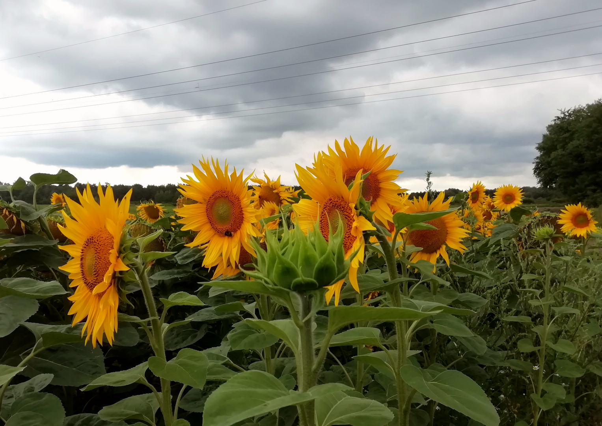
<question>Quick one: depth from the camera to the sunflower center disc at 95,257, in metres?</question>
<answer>In camera coordinates, the sunflower center disc at 95,257 has a depth of 0.710 m.</answer>
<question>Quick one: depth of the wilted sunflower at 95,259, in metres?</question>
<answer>In camera coordinates, the wilted sunflower at 95,259 has a depth of 0.711 m.</answer>
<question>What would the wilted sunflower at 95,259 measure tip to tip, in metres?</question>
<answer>Based on the photo, the length of the wilted sunflower at 95,259 is estimated at 0.219 m.</answer>
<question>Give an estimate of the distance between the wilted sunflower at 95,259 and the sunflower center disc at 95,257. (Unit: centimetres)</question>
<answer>The direct distance between the wilted sunflower at 95,259 and the sunflower center disc at 95,257 works out to 0.3 cm.</answer>
